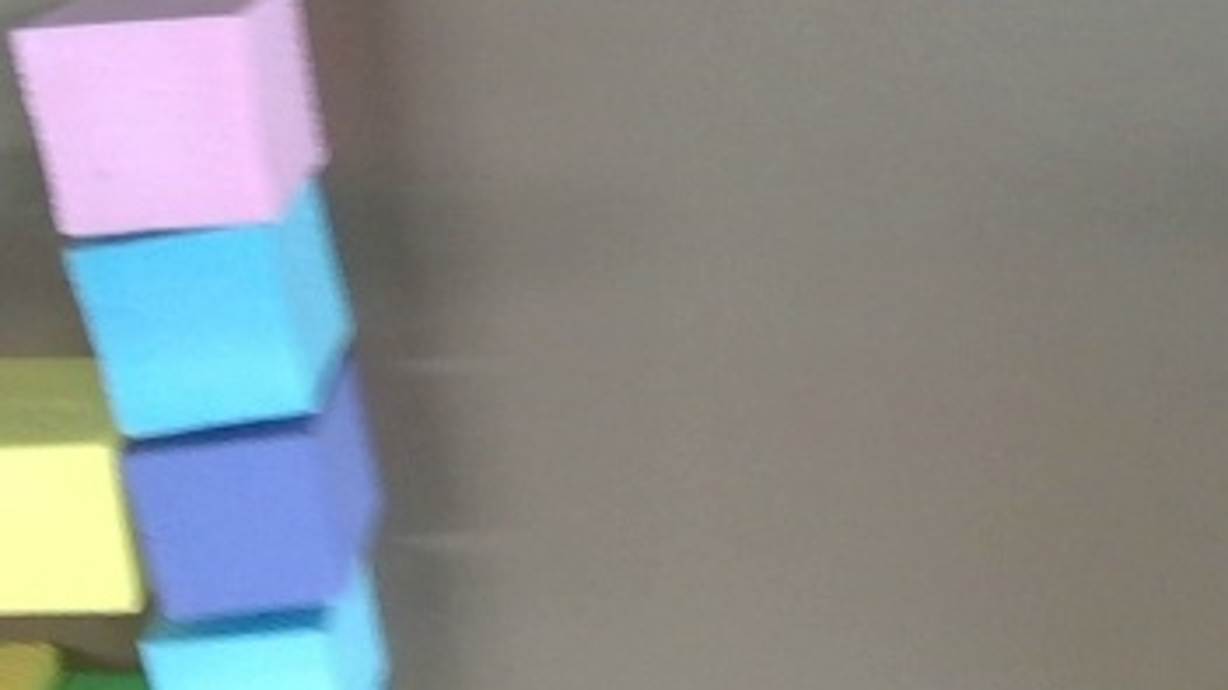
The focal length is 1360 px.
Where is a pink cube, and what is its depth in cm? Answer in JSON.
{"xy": [169, 92], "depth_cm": 37.0}
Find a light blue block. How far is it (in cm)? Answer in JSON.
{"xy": [218, 327], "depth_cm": 39.7}
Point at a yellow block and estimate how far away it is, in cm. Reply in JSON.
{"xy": [15, 474], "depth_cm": 41.0}
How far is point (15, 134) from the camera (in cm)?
43.5
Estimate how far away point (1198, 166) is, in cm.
45.2
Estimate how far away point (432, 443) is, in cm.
48.0
